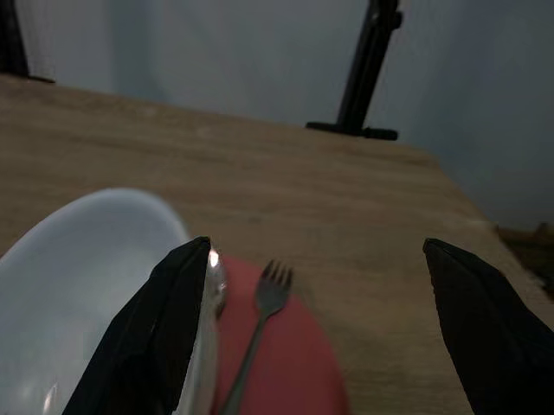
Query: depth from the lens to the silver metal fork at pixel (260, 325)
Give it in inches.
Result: 8.4 inches
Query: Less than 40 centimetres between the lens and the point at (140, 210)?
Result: Yes
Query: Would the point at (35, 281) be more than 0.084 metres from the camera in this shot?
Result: Yes
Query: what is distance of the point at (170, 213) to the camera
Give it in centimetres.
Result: 16.4 centimetres
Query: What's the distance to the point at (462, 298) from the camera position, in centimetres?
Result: 8.3 centimetres
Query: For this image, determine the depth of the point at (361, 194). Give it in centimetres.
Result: 42.2 centimetres
